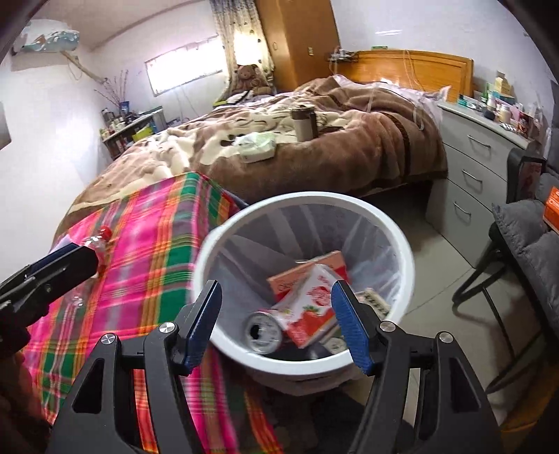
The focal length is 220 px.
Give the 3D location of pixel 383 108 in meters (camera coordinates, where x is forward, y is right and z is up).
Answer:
(0.696, 0.449, 0.505)

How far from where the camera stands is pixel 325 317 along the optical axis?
0.578 feet

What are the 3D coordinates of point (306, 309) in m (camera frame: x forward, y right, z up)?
(0.187, 0.030, -0.072)

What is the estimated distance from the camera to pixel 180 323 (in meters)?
0.078

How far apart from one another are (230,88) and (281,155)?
2.125 meters

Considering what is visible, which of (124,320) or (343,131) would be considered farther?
(343,131)

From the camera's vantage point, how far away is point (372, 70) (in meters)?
1.149

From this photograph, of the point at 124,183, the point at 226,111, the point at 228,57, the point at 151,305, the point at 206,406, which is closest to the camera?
the point at 206,406

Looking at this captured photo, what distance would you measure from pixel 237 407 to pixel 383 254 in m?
0.232

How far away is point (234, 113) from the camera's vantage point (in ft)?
4.085

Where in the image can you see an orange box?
[308, 268]

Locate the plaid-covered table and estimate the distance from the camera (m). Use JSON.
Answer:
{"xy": [150, 257], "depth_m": 0.269}

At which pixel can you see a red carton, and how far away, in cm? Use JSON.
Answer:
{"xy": [311, 307], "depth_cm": 18.6}

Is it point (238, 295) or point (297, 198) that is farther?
point (297, 198)

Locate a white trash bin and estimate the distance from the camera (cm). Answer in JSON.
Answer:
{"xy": [402, 251], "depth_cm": 19.3}

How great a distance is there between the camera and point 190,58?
1.814 m

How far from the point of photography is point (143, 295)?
0.720 ft

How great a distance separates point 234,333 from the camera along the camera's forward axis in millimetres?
203

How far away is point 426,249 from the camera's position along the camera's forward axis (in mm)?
740

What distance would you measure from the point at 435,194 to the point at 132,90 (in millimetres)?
3099

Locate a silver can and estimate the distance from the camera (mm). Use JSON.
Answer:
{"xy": [264, 332], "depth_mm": 202}
